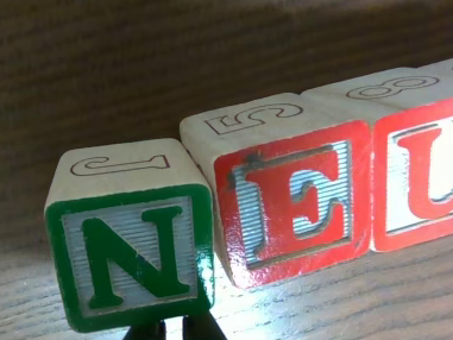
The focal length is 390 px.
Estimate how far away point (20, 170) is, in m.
0.091
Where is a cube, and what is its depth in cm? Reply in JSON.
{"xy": [127, 206], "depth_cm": 6.3}
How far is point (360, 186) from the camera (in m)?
0.072
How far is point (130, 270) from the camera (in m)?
0.067
